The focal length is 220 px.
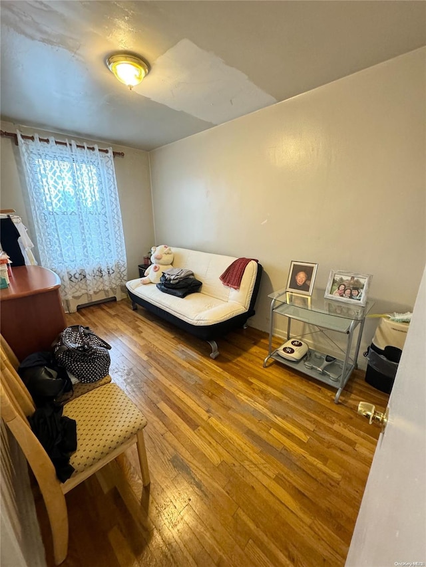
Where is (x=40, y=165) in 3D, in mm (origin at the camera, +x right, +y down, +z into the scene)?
(-2175, -1497, 2830)

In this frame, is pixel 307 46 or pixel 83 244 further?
pixel 83 244

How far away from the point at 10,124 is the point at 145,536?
400cm

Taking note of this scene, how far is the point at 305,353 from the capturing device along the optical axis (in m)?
2.15

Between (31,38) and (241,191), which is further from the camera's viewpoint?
(241,191)

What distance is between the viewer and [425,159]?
156 centimetres

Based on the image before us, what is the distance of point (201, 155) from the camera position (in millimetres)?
2961

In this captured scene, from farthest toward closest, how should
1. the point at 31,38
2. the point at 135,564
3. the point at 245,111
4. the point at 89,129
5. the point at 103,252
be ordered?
the point at 103,252
the point at 89,129
the point at 245,111
the point at 31,38
the point at 135,564

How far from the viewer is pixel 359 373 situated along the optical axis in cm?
203

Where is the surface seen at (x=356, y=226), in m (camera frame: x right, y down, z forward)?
(1.23, -0.49, 1.92)

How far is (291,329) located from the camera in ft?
8.22

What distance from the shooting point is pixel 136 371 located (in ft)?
6.87

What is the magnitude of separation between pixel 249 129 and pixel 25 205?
2907 millimetres

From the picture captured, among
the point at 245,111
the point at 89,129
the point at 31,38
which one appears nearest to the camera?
the point at 31,38

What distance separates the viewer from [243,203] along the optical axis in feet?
8.68

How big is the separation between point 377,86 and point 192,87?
1408 mm

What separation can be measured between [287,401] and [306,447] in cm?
36

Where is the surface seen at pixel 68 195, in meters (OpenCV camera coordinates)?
(-1.98, -1.21, 3.07)

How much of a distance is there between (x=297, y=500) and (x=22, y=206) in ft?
12.9

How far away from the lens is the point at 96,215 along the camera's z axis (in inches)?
132

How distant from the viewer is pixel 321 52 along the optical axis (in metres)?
1.49

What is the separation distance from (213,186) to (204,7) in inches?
69.5

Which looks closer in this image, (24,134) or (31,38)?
(31,38)
